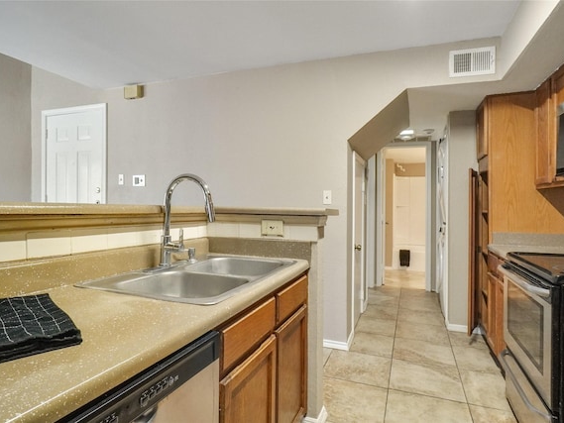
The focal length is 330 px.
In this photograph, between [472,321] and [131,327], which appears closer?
[131,327]

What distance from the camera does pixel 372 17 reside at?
216 centimetres

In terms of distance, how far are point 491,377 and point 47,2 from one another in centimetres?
385

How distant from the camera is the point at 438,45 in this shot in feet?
8.07

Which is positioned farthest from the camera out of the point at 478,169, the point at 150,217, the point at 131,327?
the point at 478,169

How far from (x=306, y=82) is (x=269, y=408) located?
8.03ft

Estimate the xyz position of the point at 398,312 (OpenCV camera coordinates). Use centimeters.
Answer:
(128, 111, 358)

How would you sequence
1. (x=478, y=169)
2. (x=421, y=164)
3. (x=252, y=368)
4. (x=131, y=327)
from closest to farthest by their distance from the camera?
1. (x=131, y=327)
2. (x=252, y=368)
3. (x=478, y=169)
4. (x=421, y=164)

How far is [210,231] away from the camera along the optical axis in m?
1.76

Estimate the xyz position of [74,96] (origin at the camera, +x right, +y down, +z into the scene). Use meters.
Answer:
(-2.33, -1.29, 3.67)

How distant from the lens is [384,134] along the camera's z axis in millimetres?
3159

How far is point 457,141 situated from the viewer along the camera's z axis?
10.1 feet

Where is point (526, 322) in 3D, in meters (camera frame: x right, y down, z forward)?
(1.25, 0.57, 1.67)

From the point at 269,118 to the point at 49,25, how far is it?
1759 mm

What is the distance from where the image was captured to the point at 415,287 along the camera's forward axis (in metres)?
4.71

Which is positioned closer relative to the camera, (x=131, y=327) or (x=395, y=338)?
(x=131, y=327)

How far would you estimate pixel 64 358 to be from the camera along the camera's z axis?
0.58 m

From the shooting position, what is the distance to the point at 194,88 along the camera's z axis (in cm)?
321

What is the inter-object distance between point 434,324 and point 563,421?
1923 mm

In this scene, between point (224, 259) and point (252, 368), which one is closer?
point (252, 368)

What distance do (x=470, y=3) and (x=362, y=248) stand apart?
7.76 feet

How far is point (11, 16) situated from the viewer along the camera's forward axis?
2.28 m

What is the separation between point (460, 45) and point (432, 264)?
9.50 ft
